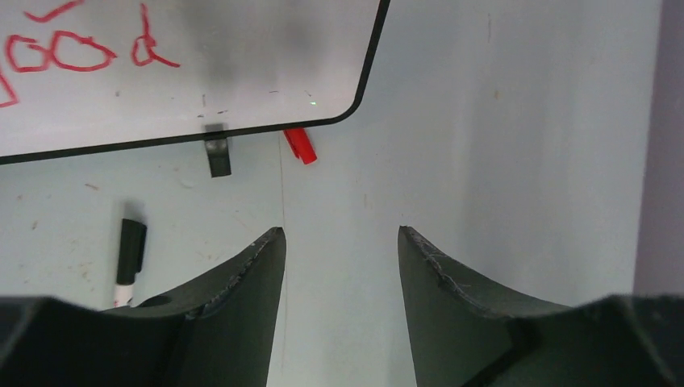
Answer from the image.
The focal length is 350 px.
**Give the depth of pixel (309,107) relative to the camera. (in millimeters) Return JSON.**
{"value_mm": 225}

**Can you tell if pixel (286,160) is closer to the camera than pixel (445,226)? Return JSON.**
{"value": true}

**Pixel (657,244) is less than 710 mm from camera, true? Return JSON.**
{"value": true}

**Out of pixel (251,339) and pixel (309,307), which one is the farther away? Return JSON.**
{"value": "pixel (309,307)"}

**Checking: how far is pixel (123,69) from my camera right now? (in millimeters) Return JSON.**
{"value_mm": 164}

